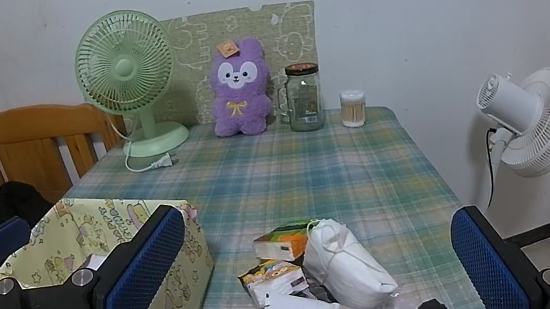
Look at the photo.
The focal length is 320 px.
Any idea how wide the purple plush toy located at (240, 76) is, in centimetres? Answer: 12.0 cm.
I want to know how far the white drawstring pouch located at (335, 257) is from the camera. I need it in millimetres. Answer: 249 mm.
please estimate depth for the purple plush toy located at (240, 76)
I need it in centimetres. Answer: 69.4 cm.
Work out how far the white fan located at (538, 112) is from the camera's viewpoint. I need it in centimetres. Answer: 63.8 cm.
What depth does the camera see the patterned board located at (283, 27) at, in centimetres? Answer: 74.5 cm.
